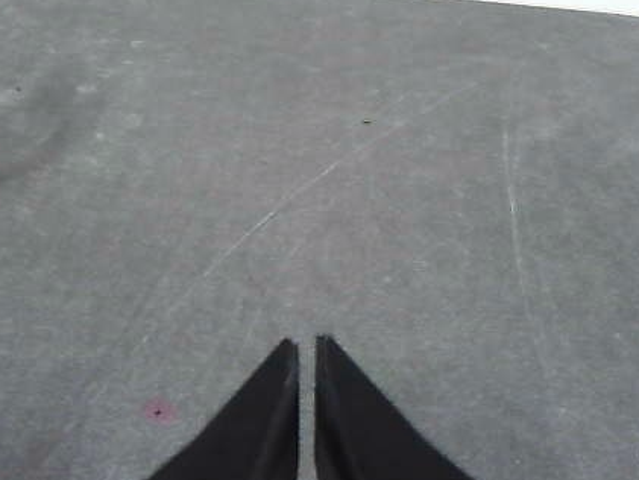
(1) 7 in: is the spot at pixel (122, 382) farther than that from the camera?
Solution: Yes.
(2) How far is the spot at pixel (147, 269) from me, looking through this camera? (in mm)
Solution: 311 mm.
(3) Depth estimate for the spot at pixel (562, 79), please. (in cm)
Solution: 54.9 cm.
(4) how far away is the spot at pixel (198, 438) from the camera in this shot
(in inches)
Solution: 3.5 in.
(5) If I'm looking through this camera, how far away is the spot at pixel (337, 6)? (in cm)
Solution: 63.2 cm.
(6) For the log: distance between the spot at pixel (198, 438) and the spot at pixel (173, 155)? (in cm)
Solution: 31.8 cm.
